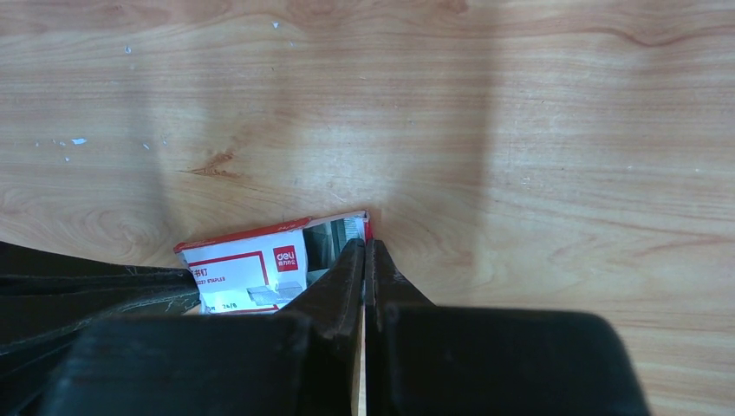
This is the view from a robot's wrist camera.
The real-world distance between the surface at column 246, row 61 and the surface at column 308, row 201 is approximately 0.060 m.
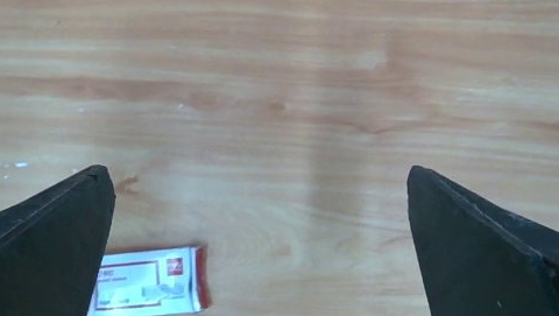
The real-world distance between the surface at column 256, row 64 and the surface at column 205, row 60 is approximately 0.034 m.
